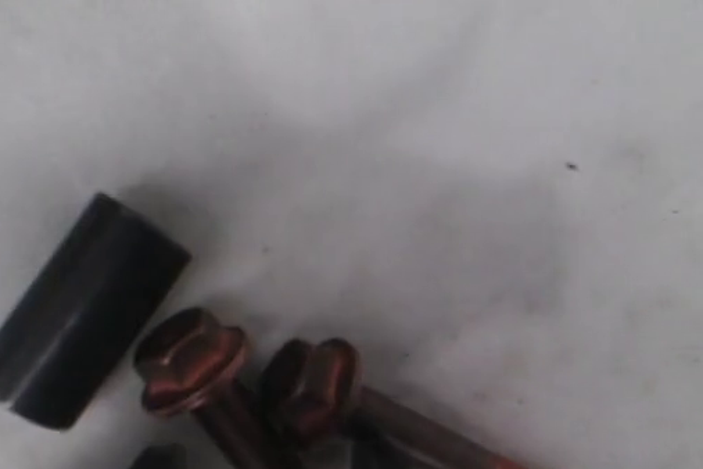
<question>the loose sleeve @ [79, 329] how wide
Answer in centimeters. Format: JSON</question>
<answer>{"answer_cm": 1.7}</answer>
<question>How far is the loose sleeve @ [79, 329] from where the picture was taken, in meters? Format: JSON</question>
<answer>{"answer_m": 0.100}</answer>
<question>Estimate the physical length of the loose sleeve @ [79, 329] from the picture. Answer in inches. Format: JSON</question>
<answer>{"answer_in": 1.3}</answer>
